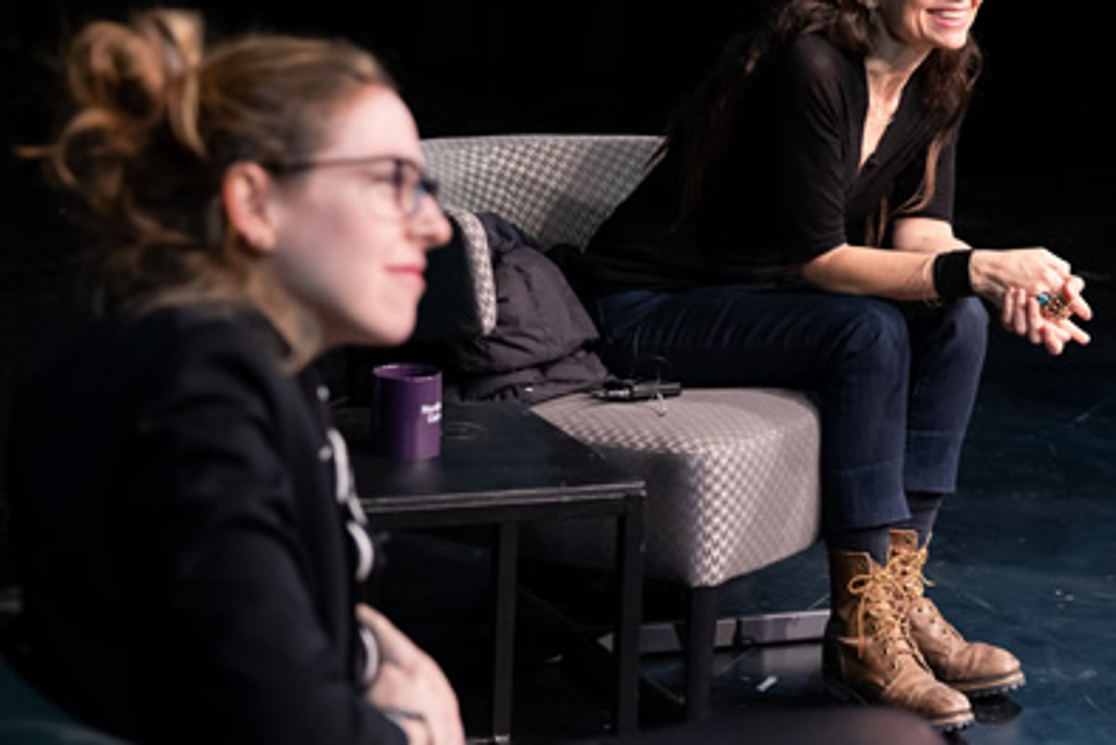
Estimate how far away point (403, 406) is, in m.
2.990
